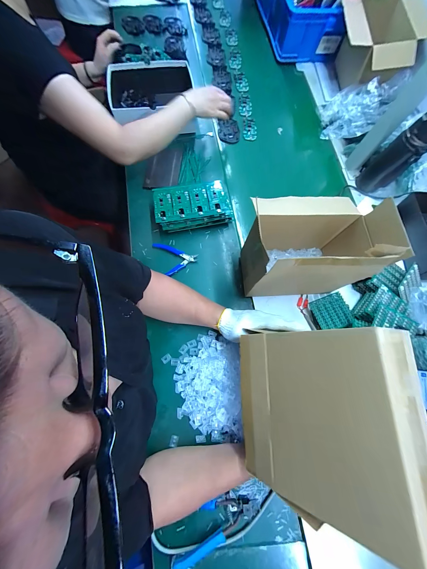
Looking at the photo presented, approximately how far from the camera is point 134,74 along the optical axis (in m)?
0.655

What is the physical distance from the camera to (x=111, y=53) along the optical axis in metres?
0.679

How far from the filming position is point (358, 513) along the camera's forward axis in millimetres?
246

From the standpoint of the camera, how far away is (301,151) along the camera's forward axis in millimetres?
850

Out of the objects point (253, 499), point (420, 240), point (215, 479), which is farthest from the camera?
point (420, 240)

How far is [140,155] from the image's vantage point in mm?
534

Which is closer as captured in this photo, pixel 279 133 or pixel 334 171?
pixel 279 133

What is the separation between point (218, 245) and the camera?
1.936 feet

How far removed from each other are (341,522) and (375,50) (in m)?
1.106

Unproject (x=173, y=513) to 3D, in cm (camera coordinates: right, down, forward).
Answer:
(-6.9, 39.3, 36.7)

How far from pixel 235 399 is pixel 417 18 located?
1.339 metres

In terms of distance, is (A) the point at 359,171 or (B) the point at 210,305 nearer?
(B) the point at 210,305

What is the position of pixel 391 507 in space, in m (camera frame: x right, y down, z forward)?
(0.195, 0.245, 0.234)

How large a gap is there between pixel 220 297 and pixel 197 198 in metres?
0.272

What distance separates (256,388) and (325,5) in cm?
120.9

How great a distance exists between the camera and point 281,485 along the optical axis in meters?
0.303

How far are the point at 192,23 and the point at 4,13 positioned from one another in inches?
27.27

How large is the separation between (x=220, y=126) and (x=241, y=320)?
65.8 cm

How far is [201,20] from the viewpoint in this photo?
83.9 cm

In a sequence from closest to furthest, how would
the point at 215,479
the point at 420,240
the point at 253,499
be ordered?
the point at 215,479
the point at 253,499
the point at 420,240

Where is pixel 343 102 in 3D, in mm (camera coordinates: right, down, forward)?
(416, -585, 686)

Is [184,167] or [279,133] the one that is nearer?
[184,167]

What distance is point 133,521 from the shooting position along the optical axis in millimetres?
357
